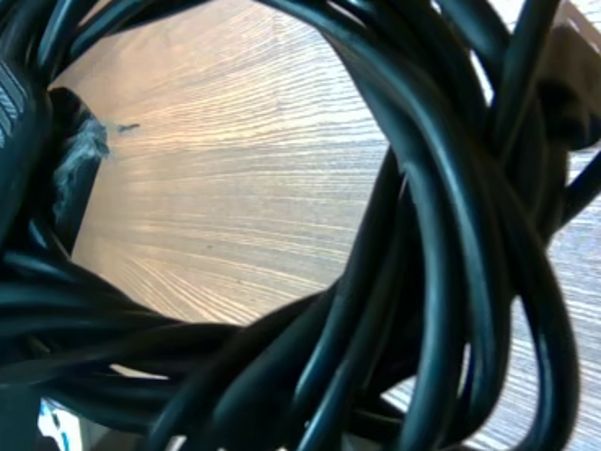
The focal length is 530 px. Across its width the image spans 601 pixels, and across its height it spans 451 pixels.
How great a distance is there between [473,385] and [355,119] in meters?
0.21

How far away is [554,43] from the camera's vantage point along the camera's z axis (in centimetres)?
8.3

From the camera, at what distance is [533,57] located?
75 mm

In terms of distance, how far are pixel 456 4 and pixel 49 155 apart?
62mm

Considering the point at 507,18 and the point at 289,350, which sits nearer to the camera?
the point at 289,350

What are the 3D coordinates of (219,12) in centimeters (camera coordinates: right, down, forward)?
(-5.8, -14.8, 36.5)

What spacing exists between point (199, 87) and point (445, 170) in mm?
362

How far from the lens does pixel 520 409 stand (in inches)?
8.34

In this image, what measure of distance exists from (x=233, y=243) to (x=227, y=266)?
23 millimetres

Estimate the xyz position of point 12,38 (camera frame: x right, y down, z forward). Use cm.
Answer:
(-4.6, -3.0, 8.0)

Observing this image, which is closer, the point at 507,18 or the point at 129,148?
the point at 507,18

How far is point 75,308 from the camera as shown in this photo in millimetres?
76

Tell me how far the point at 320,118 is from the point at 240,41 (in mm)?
98

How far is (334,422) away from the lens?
7.4 centimetres

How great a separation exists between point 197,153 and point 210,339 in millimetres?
356

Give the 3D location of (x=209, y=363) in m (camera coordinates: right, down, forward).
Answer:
(-0.014, 0.021, 0.078)

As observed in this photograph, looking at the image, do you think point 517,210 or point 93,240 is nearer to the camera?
point 517,210

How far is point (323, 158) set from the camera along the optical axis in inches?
11.50

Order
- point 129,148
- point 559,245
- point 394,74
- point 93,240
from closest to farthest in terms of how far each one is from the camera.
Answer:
point 394,74 < point 559,245 < point 129,148 < point 93,240

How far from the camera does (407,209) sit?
0.08 m

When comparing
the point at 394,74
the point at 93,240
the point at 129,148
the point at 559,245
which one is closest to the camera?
the point at 394,74

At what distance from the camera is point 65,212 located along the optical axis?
79 millimetres

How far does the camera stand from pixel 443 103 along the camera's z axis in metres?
0.07
